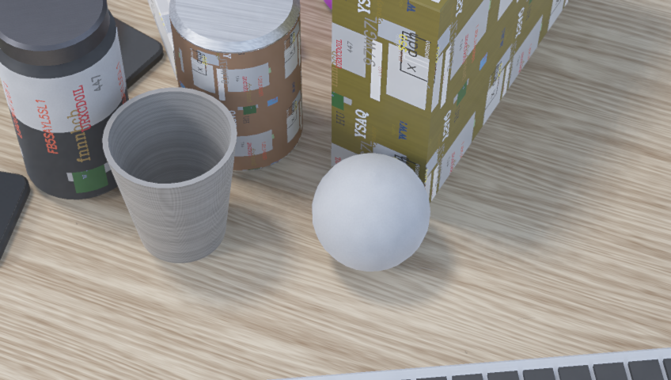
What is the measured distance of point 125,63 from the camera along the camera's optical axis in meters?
0.846

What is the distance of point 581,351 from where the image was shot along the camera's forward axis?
0.720 metres

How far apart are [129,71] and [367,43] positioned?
0.209 m

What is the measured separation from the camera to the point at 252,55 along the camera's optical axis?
720mm

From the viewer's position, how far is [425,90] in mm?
698

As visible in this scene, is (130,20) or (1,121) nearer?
(1,121)

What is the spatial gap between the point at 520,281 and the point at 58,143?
274mm

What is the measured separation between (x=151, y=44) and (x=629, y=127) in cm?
31.2

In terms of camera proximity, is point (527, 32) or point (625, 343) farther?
point (527, 32)

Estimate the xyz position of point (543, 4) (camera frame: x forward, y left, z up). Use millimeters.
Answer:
(835, -133, 118)

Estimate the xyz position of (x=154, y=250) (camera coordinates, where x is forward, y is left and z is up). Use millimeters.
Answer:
(751, 104, -35)

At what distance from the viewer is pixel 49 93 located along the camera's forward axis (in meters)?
0.706

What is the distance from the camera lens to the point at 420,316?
734 millimetres

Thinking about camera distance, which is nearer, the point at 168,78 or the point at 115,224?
the point at 115,224

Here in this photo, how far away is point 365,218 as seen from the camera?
705 millimetres

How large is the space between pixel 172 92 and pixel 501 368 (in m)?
0.236

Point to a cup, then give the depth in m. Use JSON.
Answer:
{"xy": [172, 153], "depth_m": 0.760}

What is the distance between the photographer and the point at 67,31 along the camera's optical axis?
69.1cm
